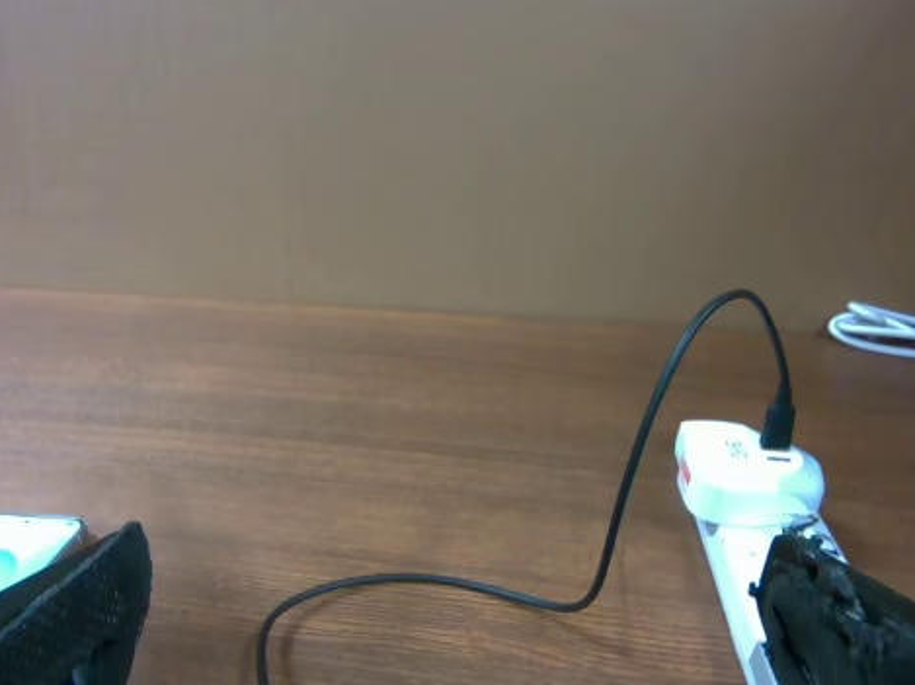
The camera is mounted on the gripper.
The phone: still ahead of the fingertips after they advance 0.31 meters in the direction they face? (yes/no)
No
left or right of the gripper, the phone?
Left
